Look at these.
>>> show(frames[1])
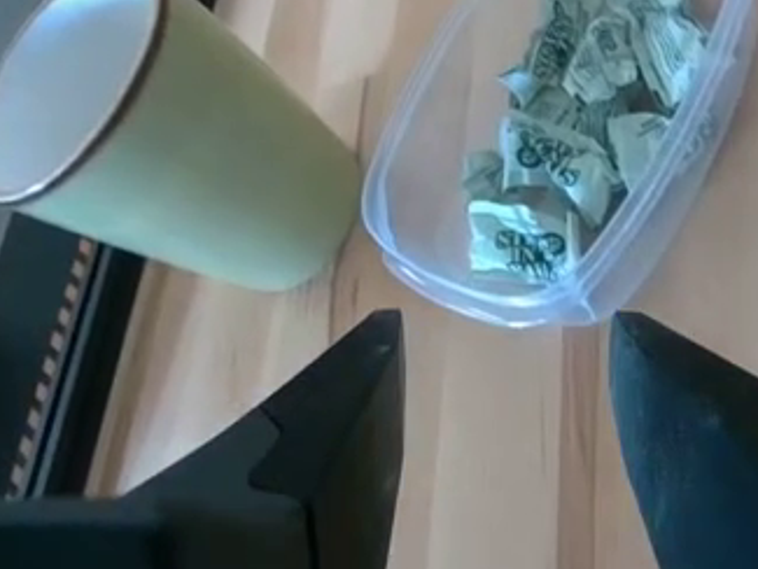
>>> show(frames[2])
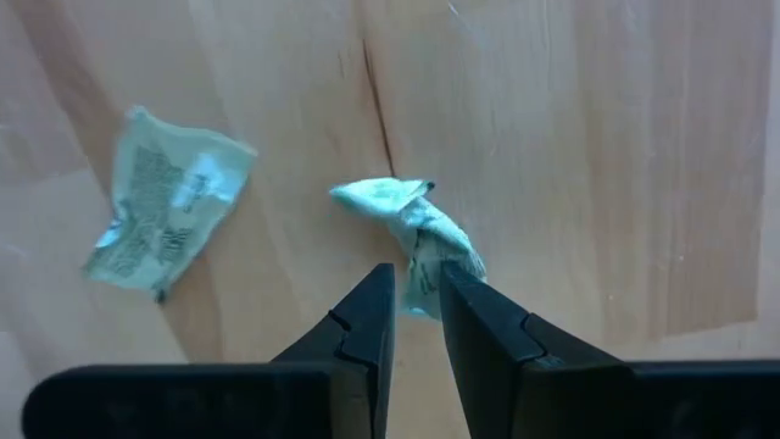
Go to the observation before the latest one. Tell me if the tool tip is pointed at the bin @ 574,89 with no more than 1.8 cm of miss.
no

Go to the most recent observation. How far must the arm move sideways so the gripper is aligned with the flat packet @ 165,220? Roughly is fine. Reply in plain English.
Compared with the fingertips, the flat packet @ 165,220 sits off to the side by 7 cm left.

